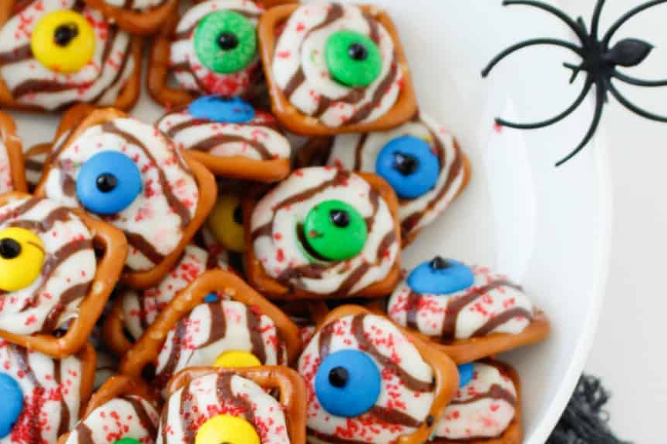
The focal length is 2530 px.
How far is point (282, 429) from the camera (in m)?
0.420
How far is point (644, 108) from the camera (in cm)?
49.3
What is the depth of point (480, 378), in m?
0.450
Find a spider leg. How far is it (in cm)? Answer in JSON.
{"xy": [530, 44], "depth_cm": 44.4}
